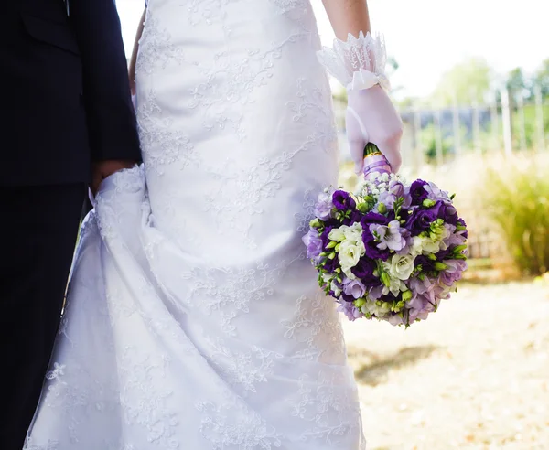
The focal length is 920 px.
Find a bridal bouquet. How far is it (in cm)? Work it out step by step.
Pixel: (387, 246)
Endpoints: (325, 191), (447, 297)
Size in the image = sqrt((447 - 325)**2 + (297 - 191)**2) = 162 px
Physical size ~ 21.3 cm
Distance from the camera = focal length * physical size / size in the image = 920 * 21.3 / 162 = 121.0 cm
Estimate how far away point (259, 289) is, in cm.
127.7
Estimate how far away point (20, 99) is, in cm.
123.0
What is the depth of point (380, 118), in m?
1.32
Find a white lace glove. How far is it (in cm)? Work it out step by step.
Pixel: (365, 96)
Endpoints: (349, 36), (394, 171)
Size in the image = sqrt((394 - 349)**2 + (171 - 36)**2) = 142 px
Physical size ~ 20.6 cm
Distance from the camera = focal length * physical size / size in the image = 920 * 20.6 / 142 = 133.5 cm
